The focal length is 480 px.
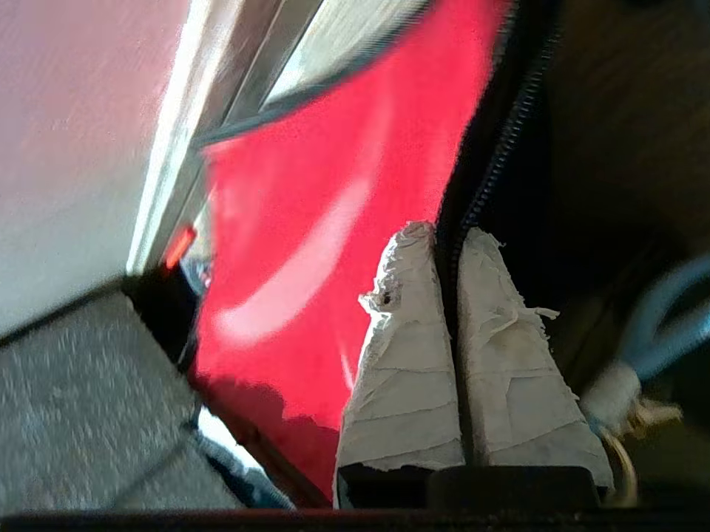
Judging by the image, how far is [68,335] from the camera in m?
0.707

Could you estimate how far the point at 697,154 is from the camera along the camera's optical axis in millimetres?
177

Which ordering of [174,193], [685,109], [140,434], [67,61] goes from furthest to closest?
[140,434] > [174,193] > [67,61] > [685,109]

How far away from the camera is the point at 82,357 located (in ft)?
2.322

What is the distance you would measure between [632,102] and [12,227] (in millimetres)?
444

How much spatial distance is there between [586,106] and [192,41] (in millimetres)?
234

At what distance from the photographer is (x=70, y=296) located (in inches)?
29.00

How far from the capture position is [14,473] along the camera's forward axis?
2.107 feet

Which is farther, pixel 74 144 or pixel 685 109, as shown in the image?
pixel 74 144

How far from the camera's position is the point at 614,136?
196 mm

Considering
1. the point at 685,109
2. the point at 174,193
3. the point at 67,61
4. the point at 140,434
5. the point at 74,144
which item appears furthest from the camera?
the point at 140,434

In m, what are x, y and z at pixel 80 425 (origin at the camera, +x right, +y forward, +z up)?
(-0.372, 0.684, -0.217)

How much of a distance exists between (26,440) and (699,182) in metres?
0.782

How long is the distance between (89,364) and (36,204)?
38.8 cm

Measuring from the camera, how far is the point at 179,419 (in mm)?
737

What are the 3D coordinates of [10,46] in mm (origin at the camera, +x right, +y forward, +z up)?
(-155, 232, 100)

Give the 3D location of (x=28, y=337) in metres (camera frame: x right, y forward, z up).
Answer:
(-0.440, 0.688, -0.097)

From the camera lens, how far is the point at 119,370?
72.3 centimetres

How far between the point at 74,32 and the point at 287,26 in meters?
0.116

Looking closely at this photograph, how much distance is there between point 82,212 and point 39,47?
0.822 feet

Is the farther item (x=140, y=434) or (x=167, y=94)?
(x=140, y=434)

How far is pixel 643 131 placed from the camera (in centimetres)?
18.8

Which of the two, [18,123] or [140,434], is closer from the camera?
[18,123]
